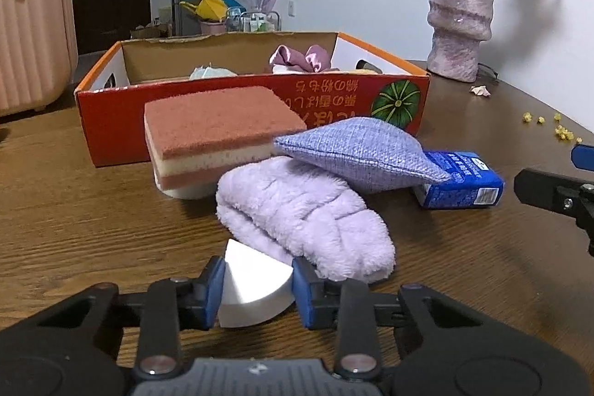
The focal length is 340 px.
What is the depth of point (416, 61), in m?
0.662
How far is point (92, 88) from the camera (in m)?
0.271
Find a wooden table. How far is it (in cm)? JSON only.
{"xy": [32, 222], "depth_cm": 21.3}
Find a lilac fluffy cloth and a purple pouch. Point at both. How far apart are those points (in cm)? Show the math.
Lilac fluffy cloth: pixel (307, 217), depth ≈ 16.9 cm
Purple pouch: pixel (358, 153), depth ≈ 16.7 cm
Offset in the image plane ≈ 4.1 cm
Depth offset = 16.9 − 16.7 = 0.2 cm
Distance = √(offset in the image plane² + depth offset²) = √(4.1² + 0.2²) = 4.1 cm
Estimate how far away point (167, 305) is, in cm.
8.6
